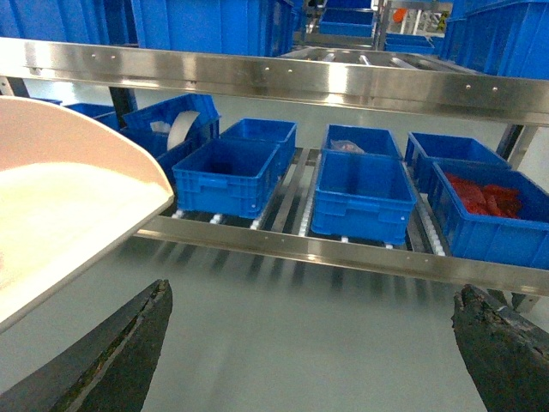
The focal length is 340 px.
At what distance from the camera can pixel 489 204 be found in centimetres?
125.2

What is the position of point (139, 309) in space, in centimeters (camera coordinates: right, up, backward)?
(-3.4, -2.3, -8.3)

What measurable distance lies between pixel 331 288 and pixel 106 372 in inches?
55.96

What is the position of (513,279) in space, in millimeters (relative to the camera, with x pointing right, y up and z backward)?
(746, -212, -1097)

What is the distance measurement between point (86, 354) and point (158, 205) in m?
0.21

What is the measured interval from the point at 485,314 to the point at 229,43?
0.90m

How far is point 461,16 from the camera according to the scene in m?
1.21

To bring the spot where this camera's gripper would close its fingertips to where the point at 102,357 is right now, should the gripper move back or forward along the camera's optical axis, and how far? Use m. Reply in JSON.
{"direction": "back", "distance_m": 0.031}

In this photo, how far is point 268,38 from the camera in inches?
34.59

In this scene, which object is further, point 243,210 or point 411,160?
point 411,160

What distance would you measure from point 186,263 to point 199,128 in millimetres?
661

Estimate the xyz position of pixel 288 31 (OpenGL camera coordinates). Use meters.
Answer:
(0.026, 0.583, -1.097)

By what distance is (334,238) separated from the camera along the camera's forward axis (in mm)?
1303

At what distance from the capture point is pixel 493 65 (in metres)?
0.85

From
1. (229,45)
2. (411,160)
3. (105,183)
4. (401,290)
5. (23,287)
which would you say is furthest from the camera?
(411,160)

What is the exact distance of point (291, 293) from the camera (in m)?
1.42

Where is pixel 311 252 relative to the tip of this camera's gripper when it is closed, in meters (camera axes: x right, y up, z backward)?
(0.097, -0.110, -1.064)

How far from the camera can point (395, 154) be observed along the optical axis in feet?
5.01

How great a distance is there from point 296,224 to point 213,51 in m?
0.66

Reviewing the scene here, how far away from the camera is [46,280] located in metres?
0.22

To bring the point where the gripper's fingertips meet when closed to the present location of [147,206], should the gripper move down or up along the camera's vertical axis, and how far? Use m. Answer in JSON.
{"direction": "up", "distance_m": 0.028}

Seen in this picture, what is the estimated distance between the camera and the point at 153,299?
0.291ft

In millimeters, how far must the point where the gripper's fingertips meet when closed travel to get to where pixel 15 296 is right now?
204

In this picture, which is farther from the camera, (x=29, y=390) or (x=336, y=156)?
(x=336, y=156)

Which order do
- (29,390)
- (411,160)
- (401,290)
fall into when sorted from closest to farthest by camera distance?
(29,390) < (401,290) < (411,160)

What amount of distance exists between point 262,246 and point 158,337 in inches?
43.03

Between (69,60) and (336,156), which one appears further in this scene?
(336,156)
